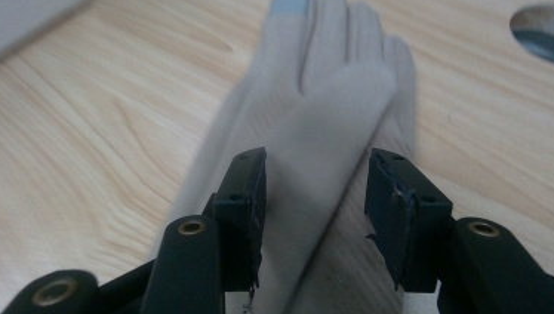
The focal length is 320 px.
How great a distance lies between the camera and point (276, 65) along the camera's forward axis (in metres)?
0.142

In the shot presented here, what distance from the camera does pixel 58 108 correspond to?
0.512ft

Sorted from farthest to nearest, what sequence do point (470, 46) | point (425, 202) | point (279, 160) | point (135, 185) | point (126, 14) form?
1. point (126, 14)
2. point (470, 46)
3. point (135, 185)
4. point (279, 160)
5. point (425, 202)

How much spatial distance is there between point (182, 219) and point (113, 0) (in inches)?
7.20

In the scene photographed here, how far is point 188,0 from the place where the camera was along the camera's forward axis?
0.194 meters

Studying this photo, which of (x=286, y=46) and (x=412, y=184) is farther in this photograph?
(x=286, y=46)

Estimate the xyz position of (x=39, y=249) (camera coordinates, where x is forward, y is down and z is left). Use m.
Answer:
(0.122, 0.035, 0.089)

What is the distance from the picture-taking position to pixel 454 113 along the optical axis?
14.5 cm

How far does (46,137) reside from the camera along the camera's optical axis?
0.148 metres

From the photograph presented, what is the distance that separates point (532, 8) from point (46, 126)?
26.4cm

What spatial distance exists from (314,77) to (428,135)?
0.185 feet

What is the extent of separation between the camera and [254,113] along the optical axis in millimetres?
134

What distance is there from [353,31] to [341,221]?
4.25 inches

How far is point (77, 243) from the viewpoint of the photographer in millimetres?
123

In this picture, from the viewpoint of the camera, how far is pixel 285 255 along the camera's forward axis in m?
0.086

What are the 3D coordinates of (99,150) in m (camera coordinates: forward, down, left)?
(0.143, -0.003, 0.078)

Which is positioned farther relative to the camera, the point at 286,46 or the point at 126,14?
the point at 126,14

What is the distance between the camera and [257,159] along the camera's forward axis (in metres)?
0.090

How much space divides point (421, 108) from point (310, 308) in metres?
0.107

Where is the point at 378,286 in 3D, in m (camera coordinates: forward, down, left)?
(0.085, 0.035, -0.027)

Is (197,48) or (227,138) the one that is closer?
(227,138)

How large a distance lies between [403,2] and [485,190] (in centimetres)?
12.1

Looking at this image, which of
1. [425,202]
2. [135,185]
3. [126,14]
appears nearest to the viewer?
[425,202]
